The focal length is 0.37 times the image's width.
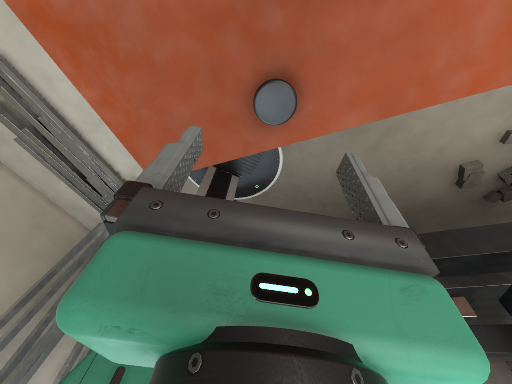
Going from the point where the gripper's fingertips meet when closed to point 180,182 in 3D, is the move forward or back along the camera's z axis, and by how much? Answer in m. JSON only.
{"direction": "back", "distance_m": 0.040}

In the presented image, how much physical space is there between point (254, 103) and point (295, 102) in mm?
51

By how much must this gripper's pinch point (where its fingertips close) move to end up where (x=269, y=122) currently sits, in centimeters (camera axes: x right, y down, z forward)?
(0.5, -6.0, 10.8)

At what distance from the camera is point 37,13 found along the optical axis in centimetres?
23.0

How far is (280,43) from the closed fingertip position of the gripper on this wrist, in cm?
15.5

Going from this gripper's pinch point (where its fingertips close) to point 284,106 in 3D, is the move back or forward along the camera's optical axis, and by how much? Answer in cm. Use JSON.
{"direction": "forward", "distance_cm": 9.3}

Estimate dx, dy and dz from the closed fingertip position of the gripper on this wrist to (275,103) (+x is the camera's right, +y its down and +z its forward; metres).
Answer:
(0.011, -0.078, 0.092)

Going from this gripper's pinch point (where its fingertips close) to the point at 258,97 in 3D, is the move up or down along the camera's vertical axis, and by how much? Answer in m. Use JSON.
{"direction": "up", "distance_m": 0.084}

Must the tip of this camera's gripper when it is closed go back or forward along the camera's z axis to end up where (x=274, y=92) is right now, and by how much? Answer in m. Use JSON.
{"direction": "forward", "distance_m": 0.084}

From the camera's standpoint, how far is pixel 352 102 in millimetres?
266

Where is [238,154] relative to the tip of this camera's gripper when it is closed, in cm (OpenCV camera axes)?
(-4.2, -2.8, 16.9)

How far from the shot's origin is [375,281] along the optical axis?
6.2cm

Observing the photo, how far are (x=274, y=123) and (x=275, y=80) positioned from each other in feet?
0.167

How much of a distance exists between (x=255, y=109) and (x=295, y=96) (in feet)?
0.169

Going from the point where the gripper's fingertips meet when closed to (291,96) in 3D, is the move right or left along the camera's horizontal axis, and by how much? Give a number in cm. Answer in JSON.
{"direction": "right", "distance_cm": 3.0}

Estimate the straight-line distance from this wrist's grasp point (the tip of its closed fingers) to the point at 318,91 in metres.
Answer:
0.154

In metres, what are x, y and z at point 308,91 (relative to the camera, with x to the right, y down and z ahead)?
(0.068, -0.130, 0.261)

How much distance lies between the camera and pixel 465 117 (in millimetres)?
1114

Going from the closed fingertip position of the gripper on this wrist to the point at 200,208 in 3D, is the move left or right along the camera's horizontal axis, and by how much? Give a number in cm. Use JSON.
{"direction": "left", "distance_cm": 3.3}

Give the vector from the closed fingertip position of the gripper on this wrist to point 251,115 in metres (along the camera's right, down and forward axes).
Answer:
(-0.019, -0.076, 0.126)
